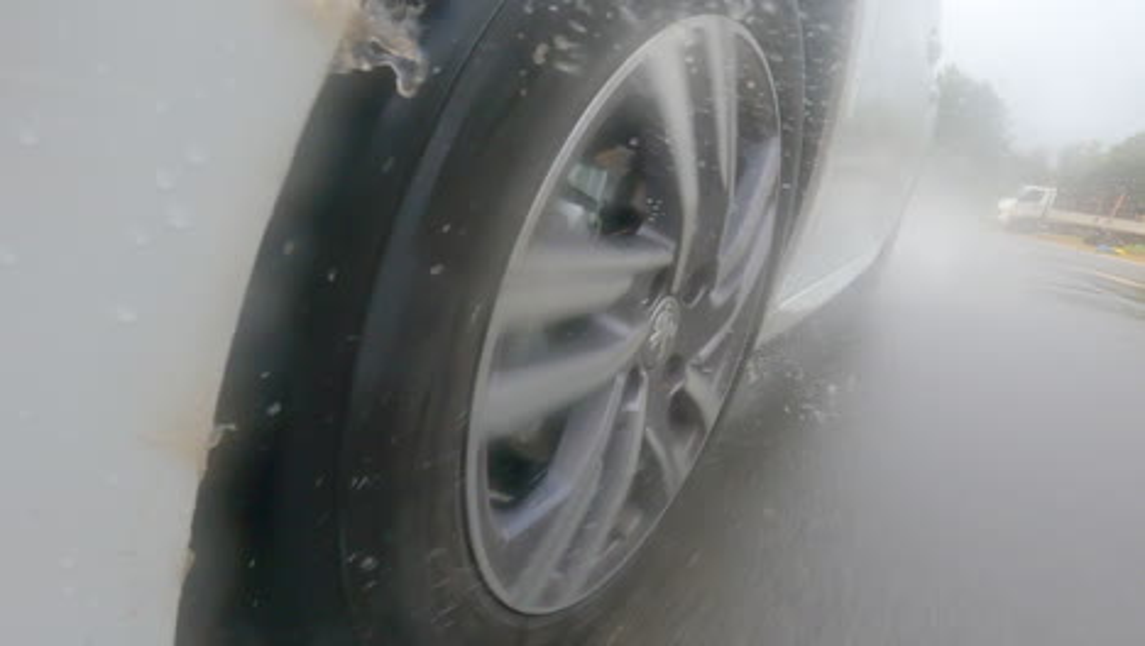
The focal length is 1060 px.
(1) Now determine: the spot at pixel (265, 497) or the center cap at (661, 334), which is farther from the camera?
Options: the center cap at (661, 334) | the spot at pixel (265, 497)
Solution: the center cap at (661, 334)
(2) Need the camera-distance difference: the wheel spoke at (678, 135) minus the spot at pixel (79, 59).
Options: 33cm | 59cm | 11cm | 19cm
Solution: 33cm
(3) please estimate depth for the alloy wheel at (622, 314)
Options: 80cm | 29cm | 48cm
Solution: 80cm
